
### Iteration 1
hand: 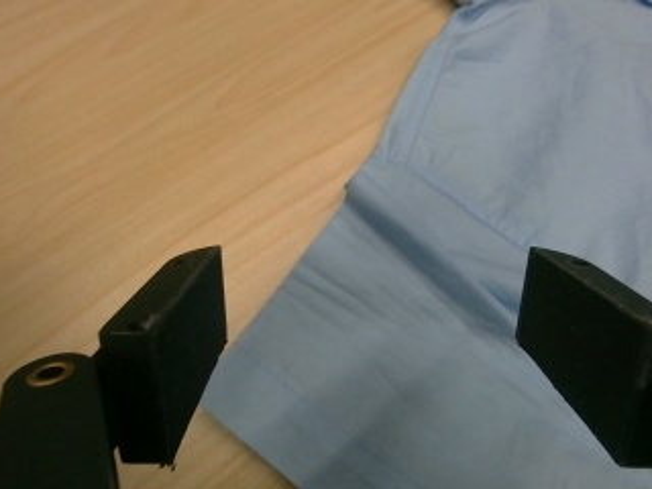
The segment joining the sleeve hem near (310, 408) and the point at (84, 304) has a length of 4 in.
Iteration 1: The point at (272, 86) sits 8 in from the camera.

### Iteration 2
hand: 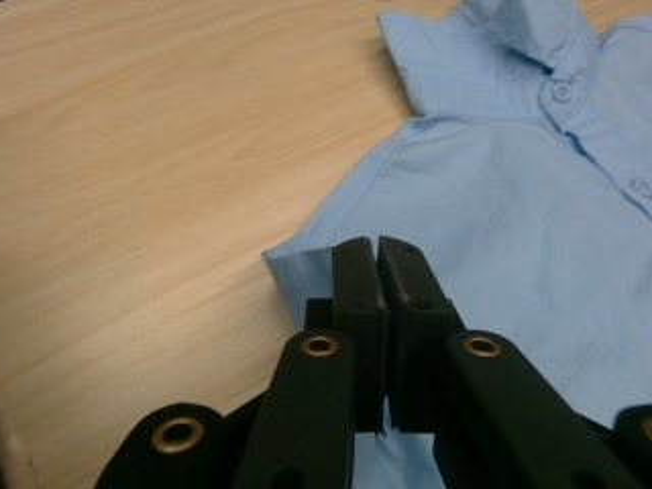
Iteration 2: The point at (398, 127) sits 9 in from the camera.
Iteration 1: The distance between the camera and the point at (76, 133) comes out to 8 in.
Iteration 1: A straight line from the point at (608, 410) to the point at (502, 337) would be 3 in long.
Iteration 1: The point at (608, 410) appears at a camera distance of 3 in.
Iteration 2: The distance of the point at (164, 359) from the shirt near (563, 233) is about 7 in.
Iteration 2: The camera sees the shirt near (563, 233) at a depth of 8 in.
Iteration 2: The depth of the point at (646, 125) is 10 in.
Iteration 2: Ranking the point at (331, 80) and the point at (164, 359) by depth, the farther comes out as the point at (331, 80).
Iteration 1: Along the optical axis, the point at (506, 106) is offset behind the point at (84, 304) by 1 in.
